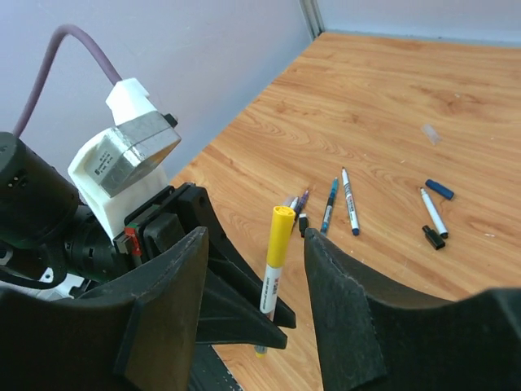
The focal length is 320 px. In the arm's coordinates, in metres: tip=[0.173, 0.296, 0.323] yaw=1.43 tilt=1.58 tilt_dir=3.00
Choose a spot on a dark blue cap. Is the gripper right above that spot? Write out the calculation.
Dark blue cap: at (440, 189)
Where the gripper would land: (360, 371)
Gap right in the image ~ 0.159 m
Gap up in the image ~ 0.213 m
Image right, in the arm's axes = (cos(yaw), sin(yaw)) = (cos(1.43), sin(1.43)) = (0.140, 0.990)
Image up, in the arm's axes = (-sin(yaw), cos(yaw)) = (-0.990, 0.140)
Move = gap right * image right + gap up * image up = 0.159 * (0.140, 0.990) + 0.213 * (-0.990, 0.140) = (-0.189, 0.187) m
New position = tip + move = (0.173, 0.296) + (-0.189, 0.187) = (-0.016, 0.483) m
Distance to move = sqrt((-0.189)**2 + 0.187**2) = 0.266 m
Lined up (within 0.02 m)? 0.266 >= 0.02, so no
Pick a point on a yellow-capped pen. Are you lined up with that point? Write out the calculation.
Yellow-capped pen: at (282, 219)
Where the gripper would land: (360, 371)
Gap right in the image ~ 0.012 m, ignoring height (the point only appears left of the landing spot because of the viewpoint)
Gap up in the image ~ 0.020 m
Image right, in the arm's axes = (cos(yaw), sin(yaw)) = (cos(1.43), sin(1.43)) = (0.140, 0.990)
Image up, in the arm's axes = (-sin(yaw), cos(yaw)) = (-0.990, 0.140)
Move = gap right * image right + gap up * image up = 0.012 * (0.140, 0.990) + 0.020 * (-0.990, 0.140) = (-0.018, 0.015) m
New position = tip + move = (0.173, 0.296) + (-0.018, 0.015) = (0.155, 0.311) m
Distance to move = sqrt((-0.018)**2 + 0.015**2) = 0.023 m
Lined up (within 0.02 m)? 0.023 >= 0.02, so no
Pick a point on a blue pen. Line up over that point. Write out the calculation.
Blue pen: at (326, 220)
Where the gripper would land: (360, 371)
Gap right in the image ~ -0.008 m
Gap up in the image ~ 0.210 m
Image right, in the arm's axes = (cos(yaw), sin(yaw)) = (cos(1.43), sin(1.43)) = (0.140, 0.990)
Image up, in the arm's axes = (-sin(yaw), cos(yaw)) = (-0.990, 0.140)
Move = gap right * image right + gap up * image up = -0.008 * (0.140, 0.990) + 0.210 * (-0.990, 0.140) = (-0.209, 0.021) m
New position = tip + move = (0.173, 0.296) + (-0.209, 0.021) = (-0.036, 0.317) m
Distance to move = sqrt((-0.209)**2 + 0.021**2) = 0.210 m
Already lined up (within 0.02 m)? 0.210 >= 0.02, so no
